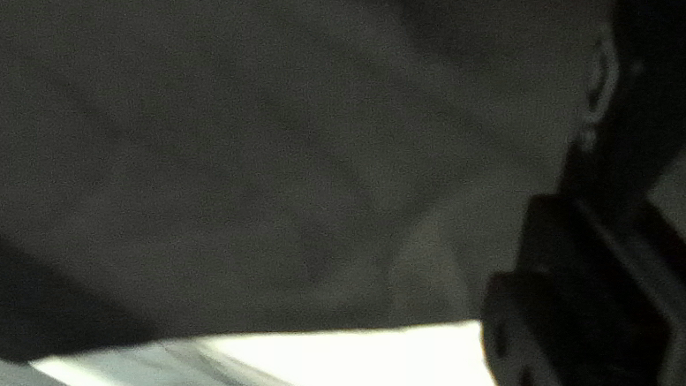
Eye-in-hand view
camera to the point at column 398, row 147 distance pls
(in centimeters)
25.8
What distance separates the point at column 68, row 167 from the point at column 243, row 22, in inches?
5.0
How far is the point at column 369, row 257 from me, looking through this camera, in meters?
0.320
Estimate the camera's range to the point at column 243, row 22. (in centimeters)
22.9
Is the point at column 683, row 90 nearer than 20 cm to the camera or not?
yes
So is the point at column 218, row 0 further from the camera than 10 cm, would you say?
yes
